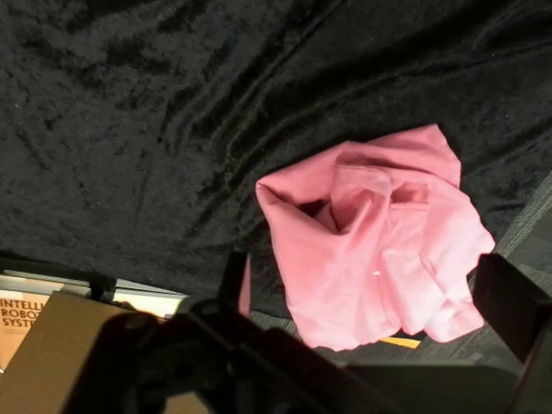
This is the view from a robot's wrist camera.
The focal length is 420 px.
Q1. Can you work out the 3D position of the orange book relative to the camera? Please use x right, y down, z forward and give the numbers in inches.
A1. -22.1, 9.7, 34.5

